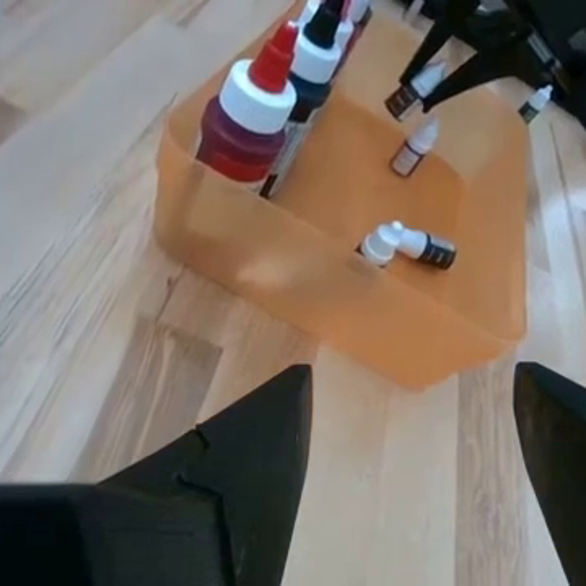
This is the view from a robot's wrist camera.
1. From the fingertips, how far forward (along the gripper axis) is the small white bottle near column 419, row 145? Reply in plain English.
Still 30.4 cm.
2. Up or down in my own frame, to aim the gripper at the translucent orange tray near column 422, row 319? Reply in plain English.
You'd move down.
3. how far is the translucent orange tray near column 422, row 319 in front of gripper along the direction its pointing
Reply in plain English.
12.6 cm more.
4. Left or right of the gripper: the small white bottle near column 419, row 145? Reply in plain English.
For the small white bottle near column 419, row 145, it's right.
